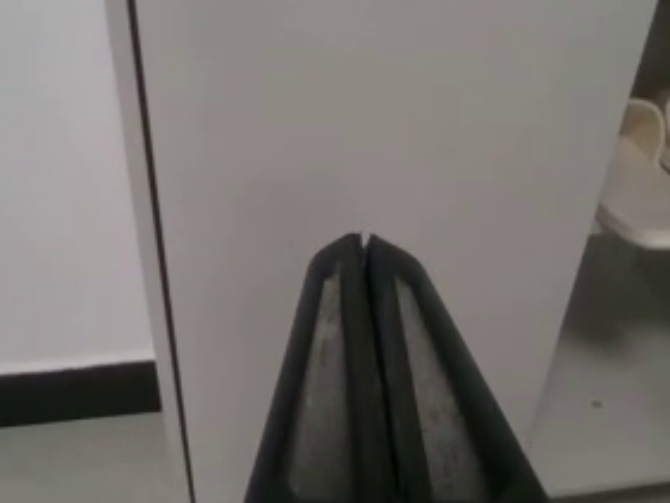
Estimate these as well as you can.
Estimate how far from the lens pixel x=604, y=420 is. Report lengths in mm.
771 mm
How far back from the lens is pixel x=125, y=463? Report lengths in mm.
865 mm
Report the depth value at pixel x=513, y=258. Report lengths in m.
0.508 m
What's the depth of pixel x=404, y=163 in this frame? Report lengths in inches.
17.5 in
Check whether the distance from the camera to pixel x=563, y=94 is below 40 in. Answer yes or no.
yes
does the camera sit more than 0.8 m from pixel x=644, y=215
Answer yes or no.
no
